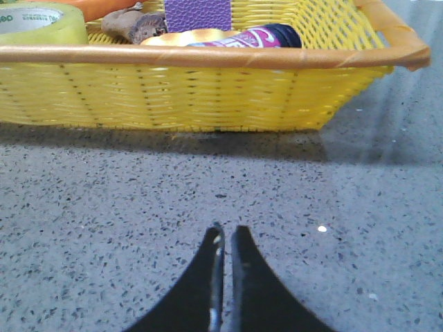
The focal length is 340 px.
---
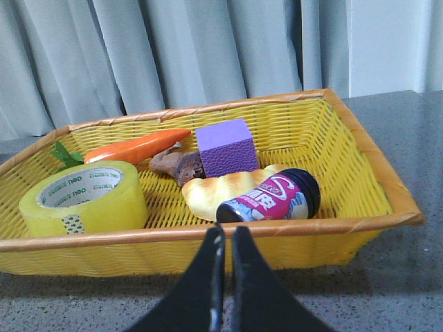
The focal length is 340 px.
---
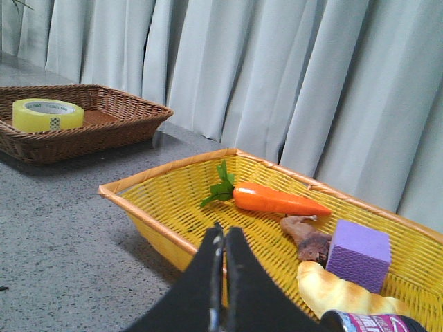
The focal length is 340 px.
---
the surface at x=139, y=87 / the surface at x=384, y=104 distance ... 0.609m
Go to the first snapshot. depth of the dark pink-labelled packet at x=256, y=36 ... 0.232m
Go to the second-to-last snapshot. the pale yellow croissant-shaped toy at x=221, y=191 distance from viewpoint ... 0.314m
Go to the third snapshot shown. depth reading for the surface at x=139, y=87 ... 0.919m
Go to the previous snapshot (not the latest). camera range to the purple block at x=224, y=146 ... 0.356m
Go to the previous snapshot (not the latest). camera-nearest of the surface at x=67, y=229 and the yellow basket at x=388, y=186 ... the yellow basket at x=388, y=186
